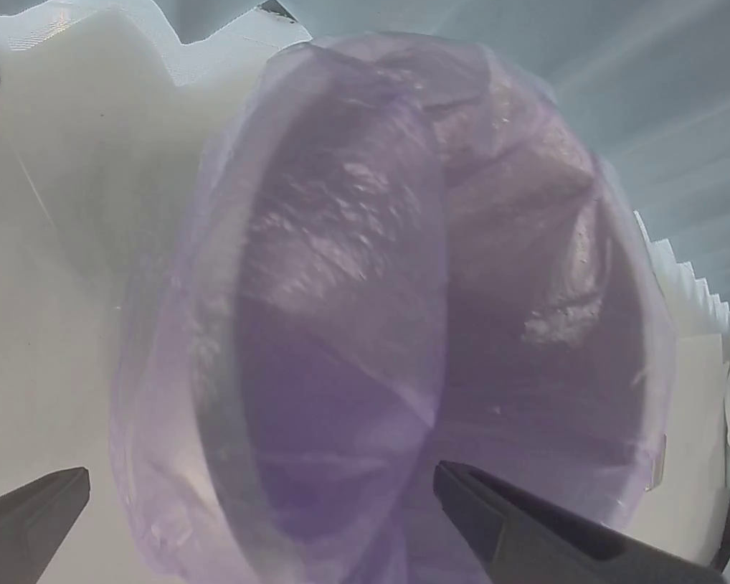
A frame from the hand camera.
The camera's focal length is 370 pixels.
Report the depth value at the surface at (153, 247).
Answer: Approx. 0.274 m.
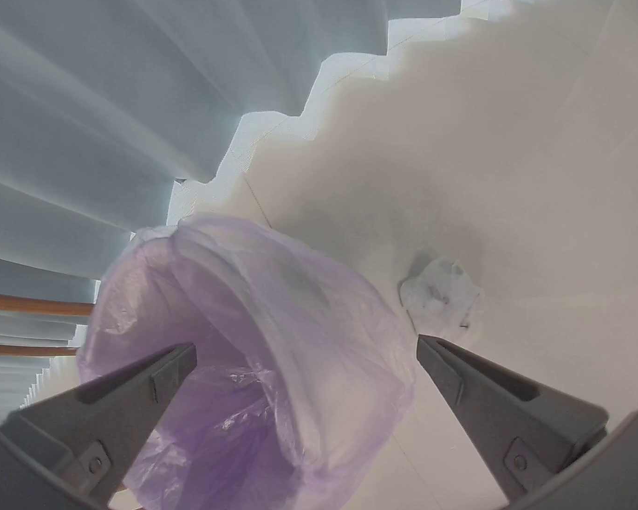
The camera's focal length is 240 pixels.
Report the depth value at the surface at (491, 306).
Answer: Approx. 0.263 m.
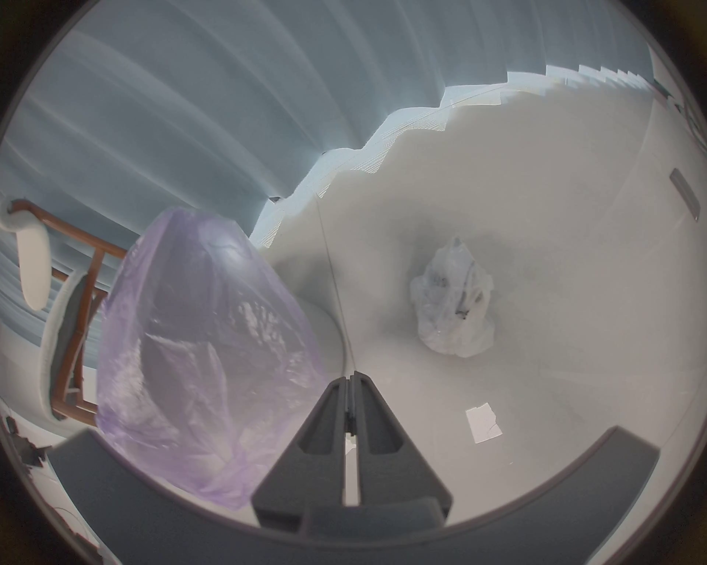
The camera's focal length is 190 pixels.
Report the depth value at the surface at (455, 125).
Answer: Approx. 0.287 m.
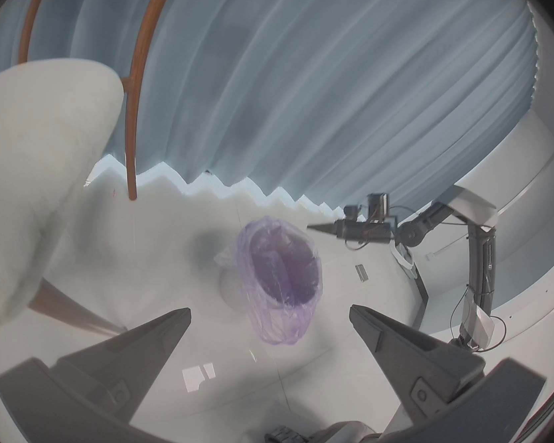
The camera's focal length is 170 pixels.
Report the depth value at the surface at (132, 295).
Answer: Approx. 0.337 m.
